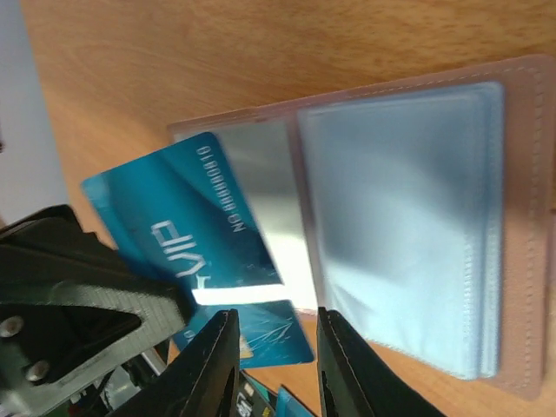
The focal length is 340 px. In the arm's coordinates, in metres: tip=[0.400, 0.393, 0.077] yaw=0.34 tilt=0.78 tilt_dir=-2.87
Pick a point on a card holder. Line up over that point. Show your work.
Card holder: pixel (526, 77)
Going straight down, the gripper lands at: (370, 261)
Offset right in the image ~ 0.032 m
Offset up in the image ~ 0.065 m
Image right, in the arm's axes = (cos(yaw), sin(yaw)) = (cos(0.34), sin(0.34)) = (0.943, 0.333)
Image up, in the arm's axes = (-sin(yaw), cos(yaw)) = (-0.333, 0.943)
Move = offset right * image right + offset up * image up = 0.032 * (0.943, 0.333) + 0.065 * (-0.333, 0.943) = (0.009, 0.072) m
New position = tip + move = (0.400, 0.393) + (0.009, 0.072) = (0.409, 0.465) m
Distance to move = sqrt(0.009**2 + 0.072**2) = 0.073 m
Lined up before moving (within 0.02 m)? 0.073 >= 0.02, so no
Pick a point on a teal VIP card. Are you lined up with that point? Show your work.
Teal VIP card: pixel (175, 212)
Going straight down, the gripper lands at: (370, 261)
Offset right in the image ~ -0.040 m
Offset up in the image ~ 0.025 m
Image right, in the arm's axes = (cos(yaw), sin(yaw)) = (cos(0.34), sin(0.34)) = (0.943, 0.333)
Image up, in the arm's axes = (-sin(yaw), cos(yaw)) = (-0.333, 0.943)
Move = offset right * image right + offset up * image up = -0.040 * (0.943, 0.333) + 0.025 * (-0.333, 0.943) = (-0.046, 0.010) m
New position = tip + move = (0.400, 0.393) + (-0.046, 0.010) = (0.354, 0.403) m
Distance to move = sqrt((-0.046)**2 + 0.010**2) = 0.047 m
Lined up (within 0.02 m)? 0.047 >= 0.02, so no
